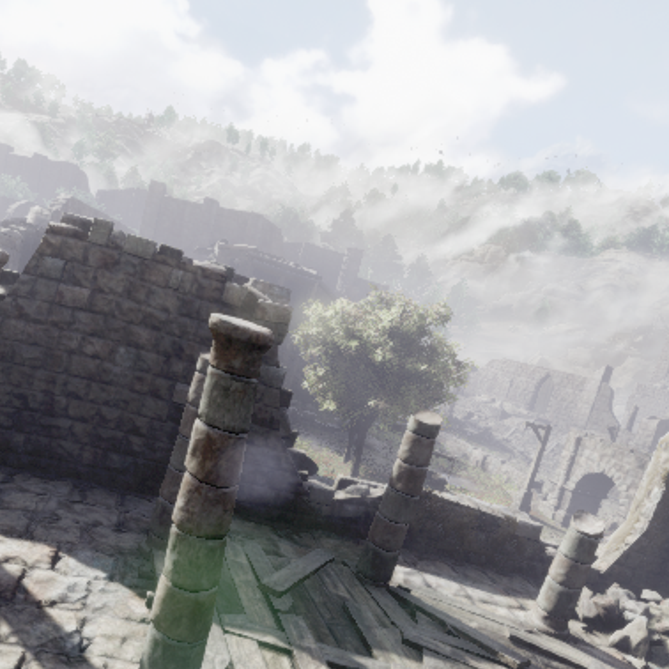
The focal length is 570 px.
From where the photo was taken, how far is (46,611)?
6255mm

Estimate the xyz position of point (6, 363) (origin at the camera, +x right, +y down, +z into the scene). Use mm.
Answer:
(-6080, 564, 10015)

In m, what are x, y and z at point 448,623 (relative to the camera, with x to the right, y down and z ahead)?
(1.77, 4.57, 8.67)

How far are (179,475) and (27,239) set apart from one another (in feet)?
66.9

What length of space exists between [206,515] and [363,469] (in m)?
21.9

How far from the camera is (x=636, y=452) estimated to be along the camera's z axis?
2764 cm

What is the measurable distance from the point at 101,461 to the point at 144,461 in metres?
0.80

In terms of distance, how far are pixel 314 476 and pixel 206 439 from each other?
49.5 feet

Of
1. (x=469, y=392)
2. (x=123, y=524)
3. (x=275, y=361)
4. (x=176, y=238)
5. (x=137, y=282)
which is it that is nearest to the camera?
(x=123, y=524)

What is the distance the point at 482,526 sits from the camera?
12779 millimetres

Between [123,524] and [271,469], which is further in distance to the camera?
[271,469]

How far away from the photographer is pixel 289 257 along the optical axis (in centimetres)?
6181

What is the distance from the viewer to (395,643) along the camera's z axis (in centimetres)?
760

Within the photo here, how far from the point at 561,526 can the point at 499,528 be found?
19.6m

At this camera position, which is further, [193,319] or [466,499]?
[466,499]

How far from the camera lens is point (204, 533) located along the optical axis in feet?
16.2

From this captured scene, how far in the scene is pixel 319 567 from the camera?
368 inches

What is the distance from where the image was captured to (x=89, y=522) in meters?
8.81

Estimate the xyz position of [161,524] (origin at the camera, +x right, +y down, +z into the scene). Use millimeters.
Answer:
(-2658, 2932, 8262)

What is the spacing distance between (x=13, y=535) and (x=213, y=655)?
374 cm

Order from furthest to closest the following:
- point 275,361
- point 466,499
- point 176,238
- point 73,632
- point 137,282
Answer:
point 176,238, point 466,499, point 275,361, point 137,282, point 73,632

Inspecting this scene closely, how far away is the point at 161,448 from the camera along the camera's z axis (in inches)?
426

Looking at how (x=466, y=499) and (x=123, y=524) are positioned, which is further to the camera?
(x=466, y=499)
